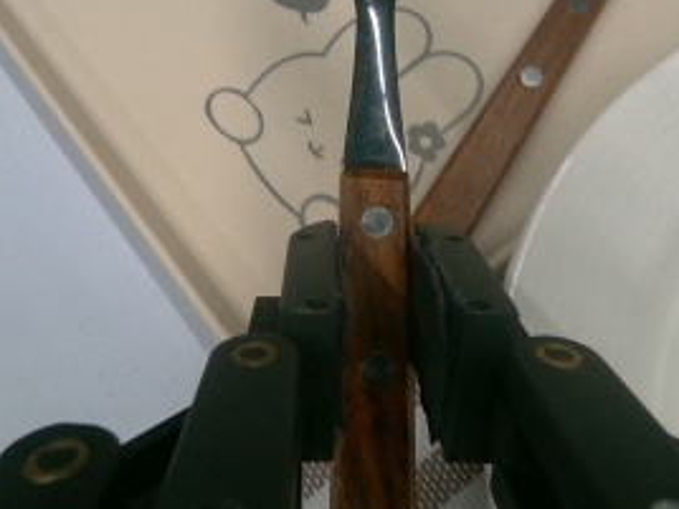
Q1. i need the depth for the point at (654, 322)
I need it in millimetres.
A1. 126 mm

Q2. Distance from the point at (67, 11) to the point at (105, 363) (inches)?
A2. 4.7 in

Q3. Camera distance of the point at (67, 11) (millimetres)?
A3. 185 mm

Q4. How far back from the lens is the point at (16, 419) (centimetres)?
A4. 15.8 cm

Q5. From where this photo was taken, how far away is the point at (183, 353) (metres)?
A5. 0.157 m

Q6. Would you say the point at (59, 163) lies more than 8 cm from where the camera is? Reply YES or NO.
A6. YES

